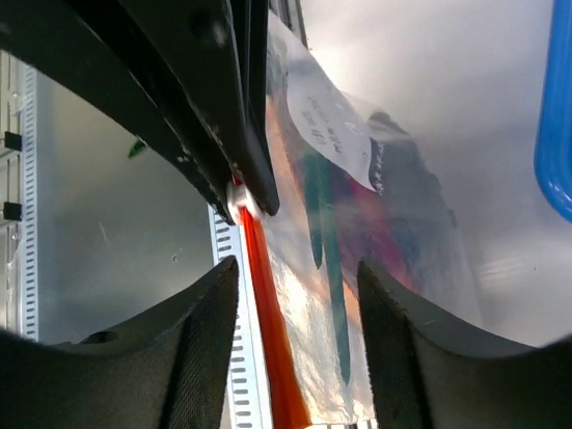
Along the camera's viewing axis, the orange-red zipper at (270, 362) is 4.6 inches out.
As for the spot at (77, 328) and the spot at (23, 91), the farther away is the spot at (23, 91).
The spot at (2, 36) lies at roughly 3.2 inches from the camera.
